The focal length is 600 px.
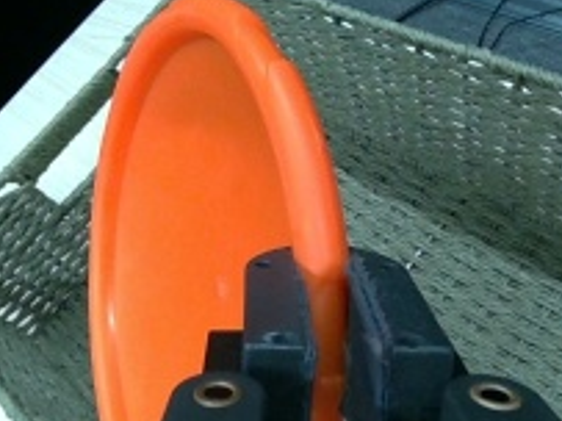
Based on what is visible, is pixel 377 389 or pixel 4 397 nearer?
pixel 377 389

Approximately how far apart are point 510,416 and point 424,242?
307 mm

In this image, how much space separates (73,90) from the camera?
1.828ft

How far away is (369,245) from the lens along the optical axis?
0.38 m

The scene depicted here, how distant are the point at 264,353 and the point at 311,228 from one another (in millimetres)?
28

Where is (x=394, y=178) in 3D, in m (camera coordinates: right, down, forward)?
(0.073, -0.020, 0.393)

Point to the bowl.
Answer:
[209, 239]

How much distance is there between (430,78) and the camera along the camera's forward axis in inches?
12.30

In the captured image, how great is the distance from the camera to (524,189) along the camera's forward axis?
0.33 meters

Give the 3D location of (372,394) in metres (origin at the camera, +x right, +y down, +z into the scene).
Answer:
(0.012, 0.024, 0.077)

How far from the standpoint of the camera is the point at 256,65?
11.8cm

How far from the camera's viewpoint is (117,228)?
0.24 metres

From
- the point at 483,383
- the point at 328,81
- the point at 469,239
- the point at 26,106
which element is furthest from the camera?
the point at 26,106

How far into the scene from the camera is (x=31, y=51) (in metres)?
1.10

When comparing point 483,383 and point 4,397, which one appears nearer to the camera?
point 483,383

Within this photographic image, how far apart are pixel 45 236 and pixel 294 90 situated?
0.32 metres

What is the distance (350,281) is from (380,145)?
32.1cm

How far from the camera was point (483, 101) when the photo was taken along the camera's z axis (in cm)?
29.8
